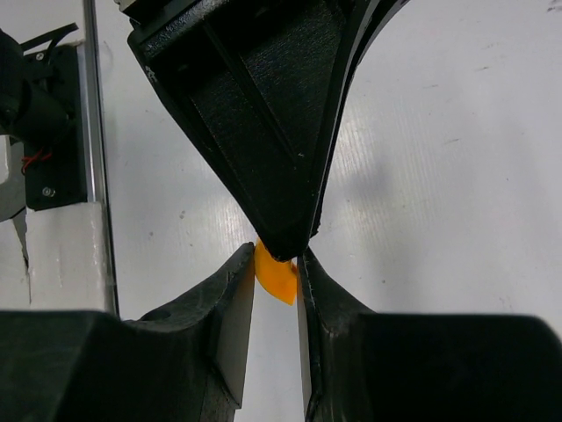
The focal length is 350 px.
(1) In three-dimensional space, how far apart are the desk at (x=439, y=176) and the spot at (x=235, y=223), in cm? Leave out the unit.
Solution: 21.7
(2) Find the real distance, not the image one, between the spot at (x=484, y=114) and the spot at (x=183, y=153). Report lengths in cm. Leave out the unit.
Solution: 32.6
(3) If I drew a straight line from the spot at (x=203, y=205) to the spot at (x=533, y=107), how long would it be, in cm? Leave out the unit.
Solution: 36.0
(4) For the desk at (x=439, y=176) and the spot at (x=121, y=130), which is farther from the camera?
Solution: spot at (x=121, y=130)
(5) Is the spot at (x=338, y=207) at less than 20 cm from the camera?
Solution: nope
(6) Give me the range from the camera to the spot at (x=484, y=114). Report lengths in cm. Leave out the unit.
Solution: 35.4
